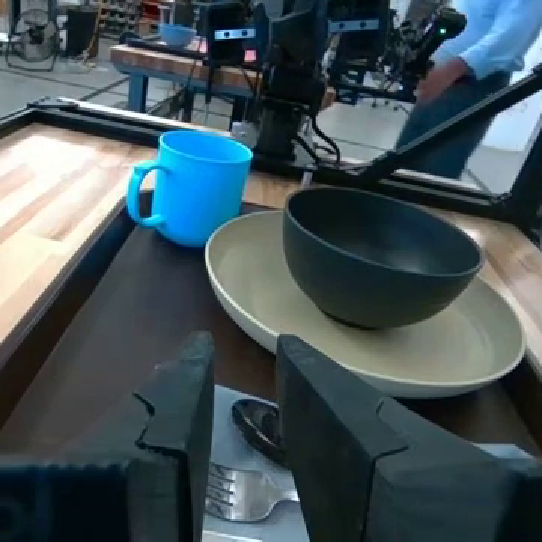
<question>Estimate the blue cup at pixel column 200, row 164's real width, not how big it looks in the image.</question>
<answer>Roughly 10.5 cm.</answer>
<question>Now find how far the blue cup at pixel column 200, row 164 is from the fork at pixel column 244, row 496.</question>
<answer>Roughly 26.6 cm.</answer>
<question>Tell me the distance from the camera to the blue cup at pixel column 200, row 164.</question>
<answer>Roughly 40.6 cm.</answer>
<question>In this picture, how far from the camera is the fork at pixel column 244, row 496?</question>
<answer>Roughly 22.8 cm.</answer>
